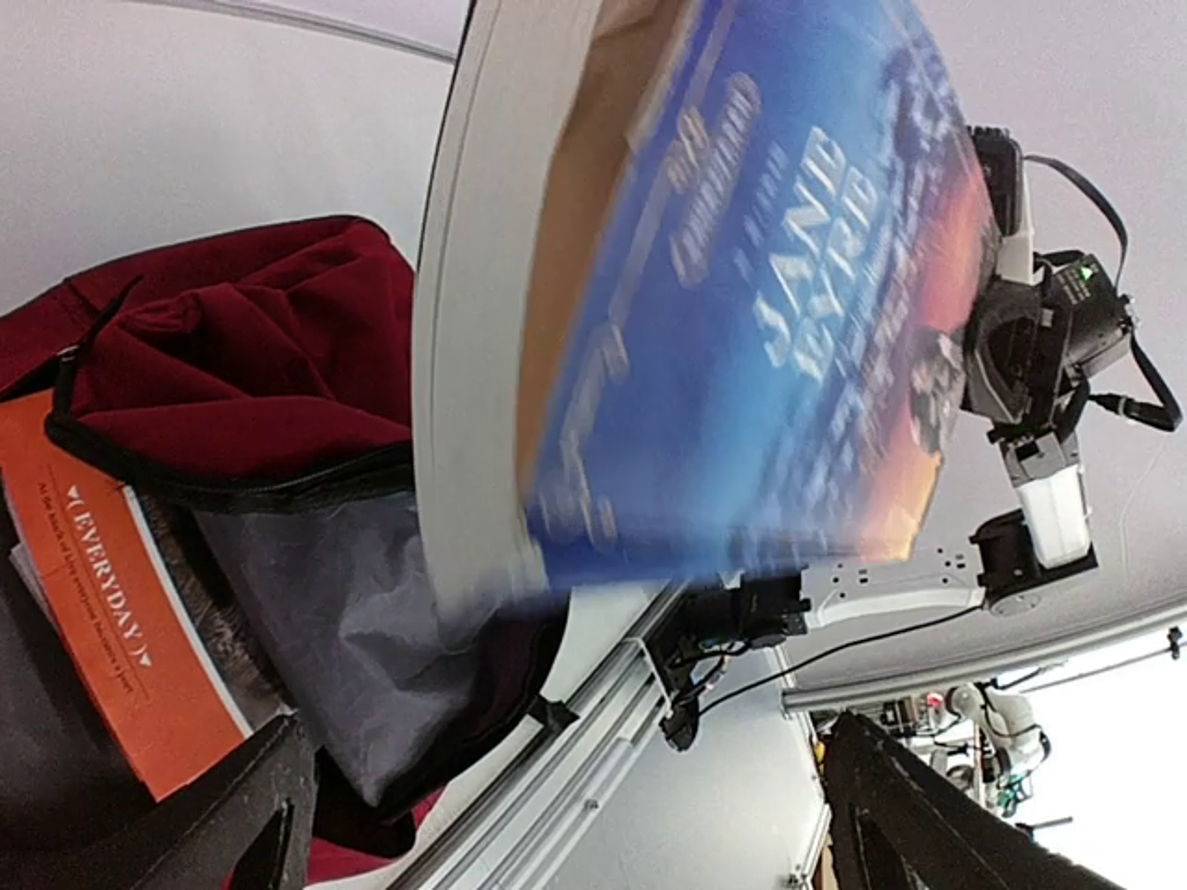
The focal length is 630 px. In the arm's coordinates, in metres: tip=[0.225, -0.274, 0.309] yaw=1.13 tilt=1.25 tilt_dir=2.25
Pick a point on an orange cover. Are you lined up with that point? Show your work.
Orange cover: pixel (158, 690)
Spot straight below the gripper: (172, 732)
Offset right in the picture ≈ -0.009 m
Offset up in the picture ≈ 0.016 m
Picture right, in the arm's axes = (cos(yaw), sin(yaw)) = (cos(1.13), sin(1.13)) = (0.427, 0.904)
Picture up, in the arm's axes = (-sin(yaw), cos(yaw)) = (-0.904, 0.427)
Move = offset right × picture right + offset up × picture up = -0.009 × (0.427, 0.904) + 0.016 × (-0.904, 0.427) = (-0.018, -0.001) m
Target = tip + move = (0.225, -0.274) + (-0.018, -0.001) = (0.207, -0.275) m
Length of the move = √((-0.018)² + (-0.001)²) = 0.018 m
Lined up (within 0.02 m)? 0.018 < 0.02, so yes
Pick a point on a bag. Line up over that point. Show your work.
Bag: pixel (225, 371)
Spot straight below the gripper: (172, 732)
Offset right in the picture ≈ -0.033 m, after correcting for the viewing angle (in raw pixels, the point is right of the landing spot)
Offset up in the picture ≈ 0.135 m
Picture right, in the arm's axes = (cos(yaw), sin(yaw)) = (cos(1.13), sin(1.13)) = (0.427, 0.904)
Picture up, in the arm's axes = (-sin(yaw), cos(yaw)) = (-0.904, 0.427)
Move = offset right × picture right + offset up × picture up = -0.033 × (0.427, 0.904) + 0.135 × (-0.904, 0.427) = (-0.136, 0.028) m
Target = tip + move = (0.225, -0.274) + (-0.136, 0.028) = (0.089, -0.246) m
Length of the move = √((-0.136)² + 0.028²) = 0.139 m
Already lined up (within 0.02 m)? 0.139 ≥ 0.02, so no
